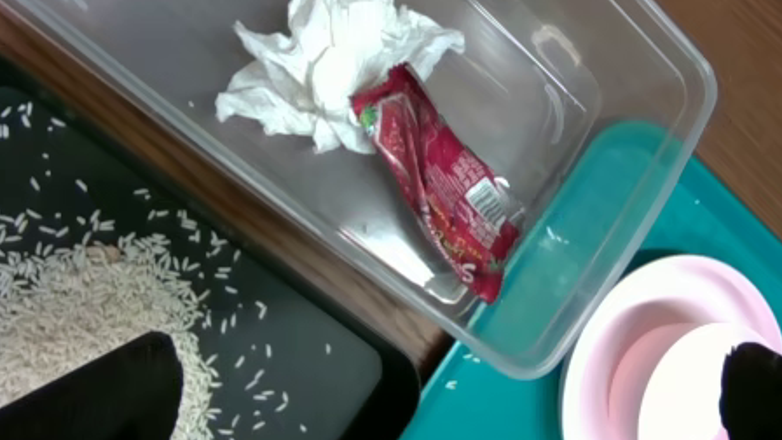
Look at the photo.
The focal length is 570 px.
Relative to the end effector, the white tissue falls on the left.
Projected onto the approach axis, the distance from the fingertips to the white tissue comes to twenty centimetres.
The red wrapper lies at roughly thirty-two centimetres from the camera.
